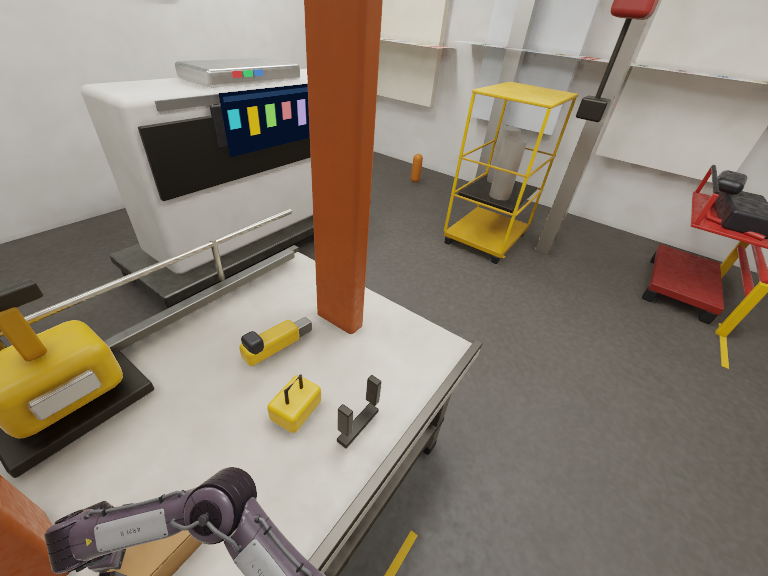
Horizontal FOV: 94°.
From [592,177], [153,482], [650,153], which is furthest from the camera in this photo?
[592,177]

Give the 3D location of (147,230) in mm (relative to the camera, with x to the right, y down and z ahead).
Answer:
(-1880, -457, 2865)

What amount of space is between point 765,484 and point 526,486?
5.118 ft

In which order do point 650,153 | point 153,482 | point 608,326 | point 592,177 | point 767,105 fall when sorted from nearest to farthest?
point 153,482
point 608,326
point 767,105
point 650,153
point 592,177

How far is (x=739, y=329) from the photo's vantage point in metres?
3.478

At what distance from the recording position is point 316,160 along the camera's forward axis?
4.417 ft

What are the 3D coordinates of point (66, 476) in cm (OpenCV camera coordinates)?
(-101.6, 60.3, 115.4)

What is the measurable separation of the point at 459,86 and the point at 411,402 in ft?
17.607

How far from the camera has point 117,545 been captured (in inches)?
23.83

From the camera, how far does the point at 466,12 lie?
492.2 cm

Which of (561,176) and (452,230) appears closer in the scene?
(452,230)

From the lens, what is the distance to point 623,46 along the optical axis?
307.0cm

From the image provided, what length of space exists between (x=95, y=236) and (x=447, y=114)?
5003mm

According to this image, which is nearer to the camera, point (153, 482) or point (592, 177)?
point (153, 482)

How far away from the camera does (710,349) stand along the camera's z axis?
3.218 m

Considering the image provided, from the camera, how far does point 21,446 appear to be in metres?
1.167

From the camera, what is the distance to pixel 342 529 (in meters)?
1.069

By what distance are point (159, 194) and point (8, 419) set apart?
184.4 cm

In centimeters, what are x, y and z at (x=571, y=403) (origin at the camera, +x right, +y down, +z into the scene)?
(137.0, 84.4, 263.3)

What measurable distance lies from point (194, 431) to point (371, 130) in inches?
48.73

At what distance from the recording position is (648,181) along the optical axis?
4.595 m

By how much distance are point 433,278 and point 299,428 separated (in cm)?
261.2

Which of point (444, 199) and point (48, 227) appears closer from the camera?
point (48, 227)
